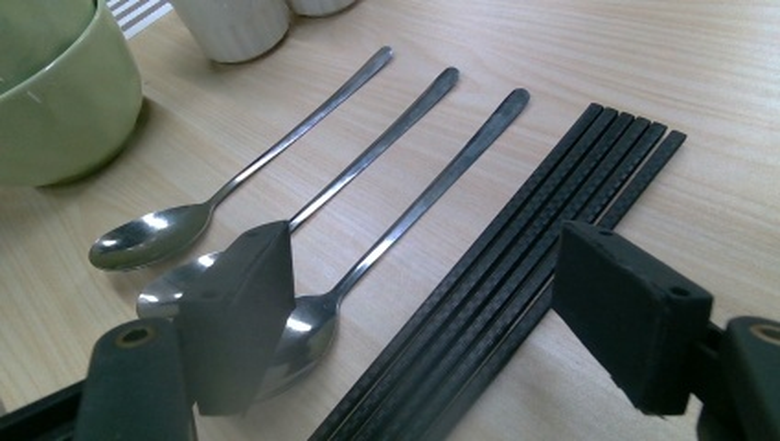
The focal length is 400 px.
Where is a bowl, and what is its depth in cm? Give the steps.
Position in the image: (68, 111)
Edge pixels: (34, 74), (114, 155)
Size in the image = sqrt((114 - 34)^2 + (155 - 74)^2) = 114 px
Real size ≈ 5.8 cm
Distance from the camera = focal length * real size / size in the image = 400 * 5.8 / 114 = 20.4 cm
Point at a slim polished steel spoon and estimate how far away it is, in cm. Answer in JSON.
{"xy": [309, 329], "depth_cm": 13.9}
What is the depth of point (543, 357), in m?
0.13
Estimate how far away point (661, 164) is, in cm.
15.8
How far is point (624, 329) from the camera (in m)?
0.07
